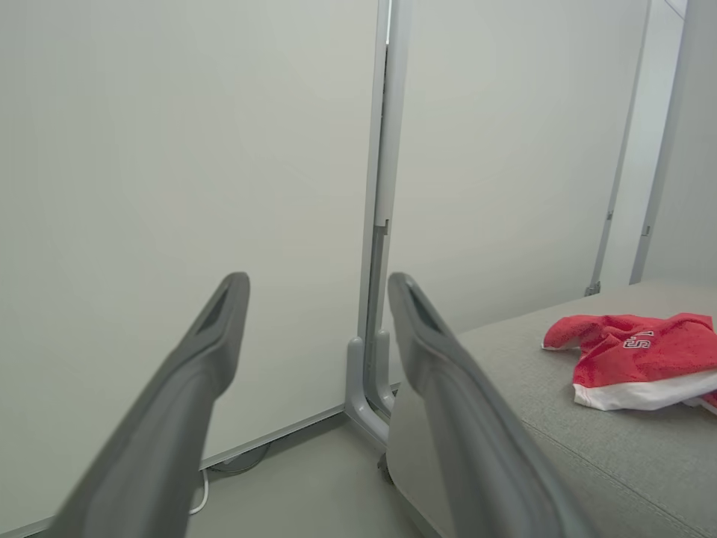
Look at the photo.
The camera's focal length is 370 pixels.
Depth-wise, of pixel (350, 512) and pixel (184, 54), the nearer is pixel (184, 54).
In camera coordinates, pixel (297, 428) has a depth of seventy-nine centimetres.
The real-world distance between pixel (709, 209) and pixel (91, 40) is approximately one hundred fifty centimetres.
